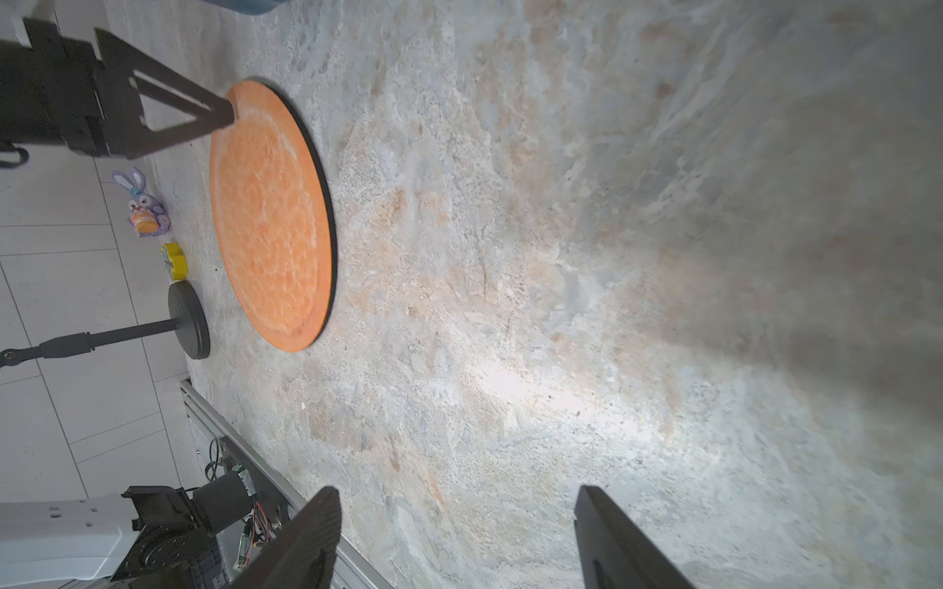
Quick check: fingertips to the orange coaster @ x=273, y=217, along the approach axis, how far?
23.1 cm.
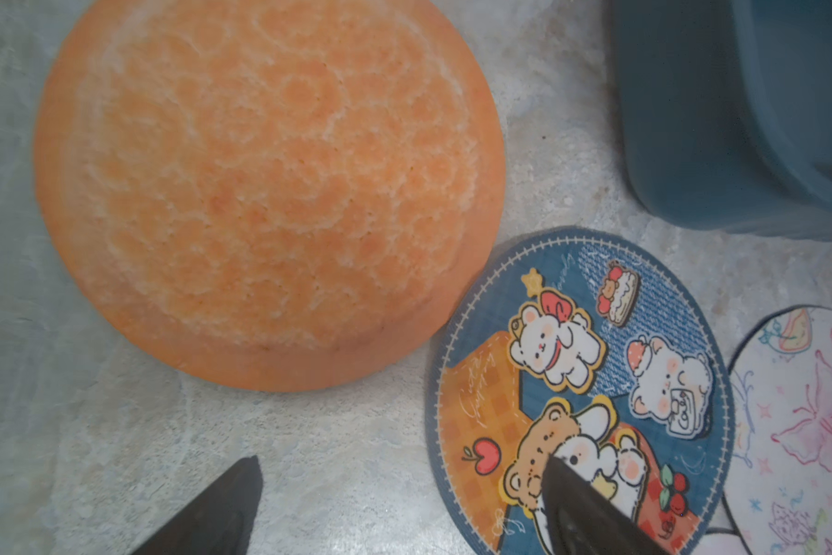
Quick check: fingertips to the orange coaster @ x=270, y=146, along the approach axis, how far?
8.9 cm.
